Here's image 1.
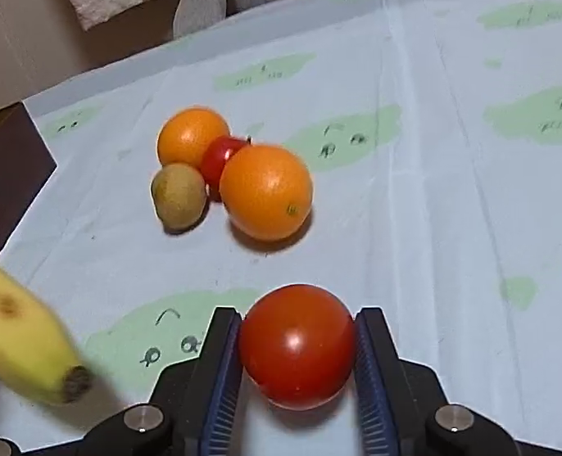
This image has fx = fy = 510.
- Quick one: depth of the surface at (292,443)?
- Approximately 5.0 in.
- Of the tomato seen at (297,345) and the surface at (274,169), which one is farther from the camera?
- The surface at (274,169).
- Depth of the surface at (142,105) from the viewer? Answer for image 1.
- Approximately 14.1 in.
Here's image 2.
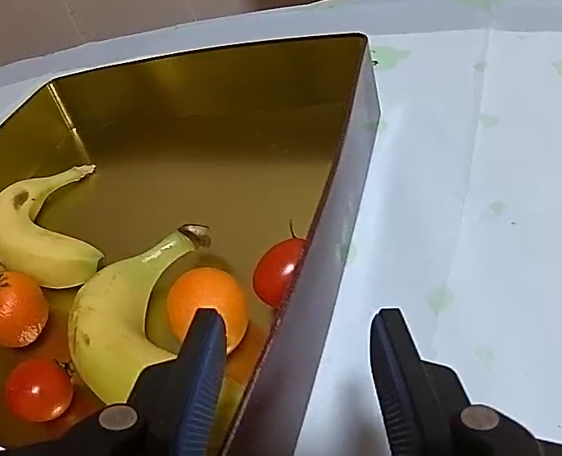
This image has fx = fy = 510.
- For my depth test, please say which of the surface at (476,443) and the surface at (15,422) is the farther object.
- The surface at (15,422).
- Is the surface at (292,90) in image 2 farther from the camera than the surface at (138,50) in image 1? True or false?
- False.
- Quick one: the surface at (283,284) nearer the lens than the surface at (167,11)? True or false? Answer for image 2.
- True.
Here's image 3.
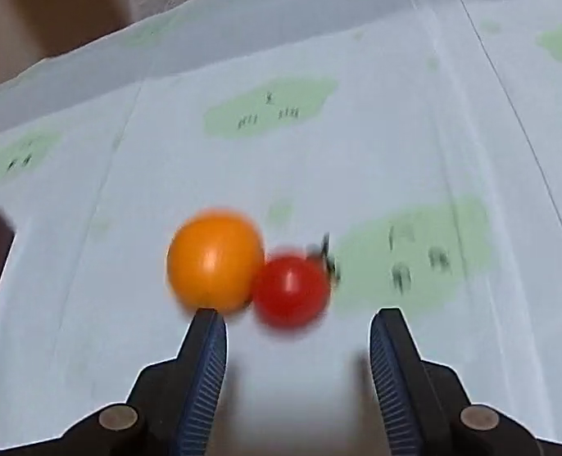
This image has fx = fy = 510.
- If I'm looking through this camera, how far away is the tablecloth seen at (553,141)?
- Approximately 7.3 in.
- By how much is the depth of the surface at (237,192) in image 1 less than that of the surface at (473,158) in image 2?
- 3.0 in.
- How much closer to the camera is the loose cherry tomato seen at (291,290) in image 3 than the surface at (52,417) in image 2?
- 1.4 in.
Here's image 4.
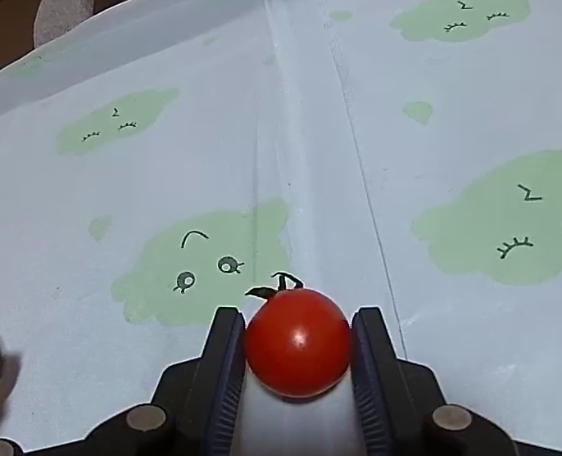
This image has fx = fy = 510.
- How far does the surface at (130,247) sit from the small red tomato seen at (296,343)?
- Approximately 3.6 in.
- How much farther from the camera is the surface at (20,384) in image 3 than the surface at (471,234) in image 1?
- 1.2 in.
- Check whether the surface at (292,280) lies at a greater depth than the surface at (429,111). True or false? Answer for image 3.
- False.
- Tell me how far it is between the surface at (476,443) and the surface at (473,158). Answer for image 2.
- Approximately 8.4 in.
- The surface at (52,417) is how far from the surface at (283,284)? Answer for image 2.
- Approximately 4.7 in.
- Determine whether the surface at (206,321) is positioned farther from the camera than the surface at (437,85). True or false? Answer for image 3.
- False.
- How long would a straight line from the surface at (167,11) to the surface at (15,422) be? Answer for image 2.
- Approximately 52.9 in.
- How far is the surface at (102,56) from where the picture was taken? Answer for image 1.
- Approximately 50.2 in.
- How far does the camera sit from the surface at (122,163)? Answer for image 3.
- Approximately 10.5 in.
